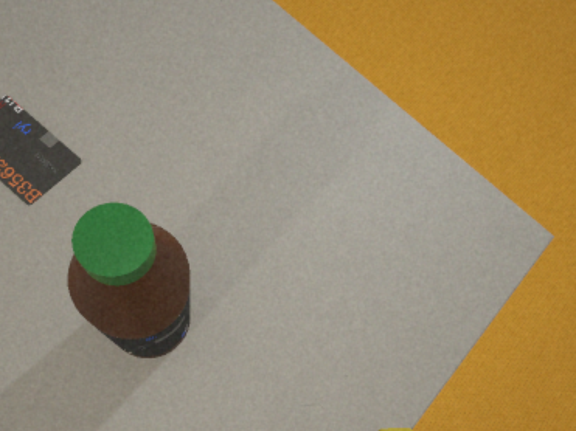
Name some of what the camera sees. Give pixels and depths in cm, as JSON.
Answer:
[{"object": "card", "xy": [17, 149], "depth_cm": 33.4}, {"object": "bottle", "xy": [123, 259], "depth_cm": 15.9}]

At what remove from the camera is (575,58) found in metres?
1.887

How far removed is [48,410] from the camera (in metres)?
0.265

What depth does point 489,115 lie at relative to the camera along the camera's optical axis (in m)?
1.686

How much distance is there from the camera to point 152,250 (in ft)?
0.546

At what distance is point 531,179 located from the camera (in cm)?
160.9

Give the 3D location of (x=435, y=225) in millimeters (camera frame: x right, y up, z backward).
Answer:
(121, -11, -385)

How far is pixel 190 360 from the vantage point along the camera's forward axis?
0.976ft

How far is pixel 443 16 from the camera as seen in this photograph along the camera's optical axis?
1837 millimetres

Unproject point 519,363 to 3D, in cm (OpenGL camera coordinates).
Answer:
(67.4, -44.2, -132.2)

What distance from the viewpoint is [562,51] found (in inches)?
74.28
